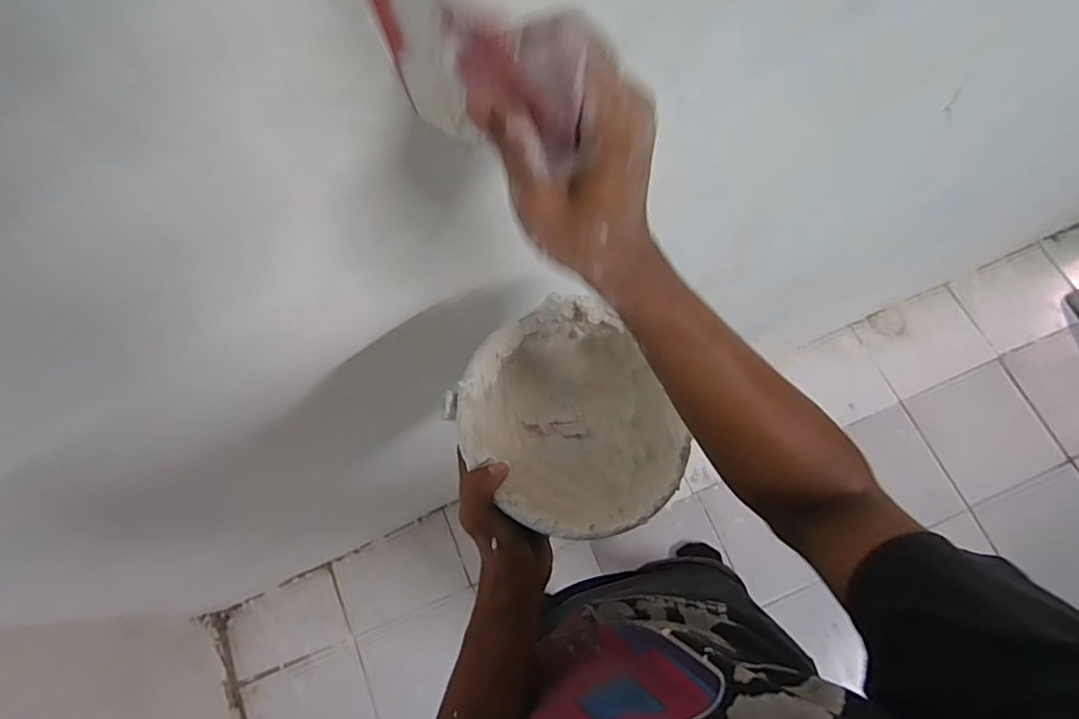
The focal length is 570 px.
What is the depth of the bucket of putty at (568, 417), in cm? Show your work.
Opposite edges: (504, 324), (633, 529)
Actual size ≈ 20.2 cm
Size in pixels = √((633 − 504)² + (529 − 324)²) = 242 px
Distance from the camera = focal length × actual size / size in pixels = 570 × 20.2 / 242 = 47.6 cm
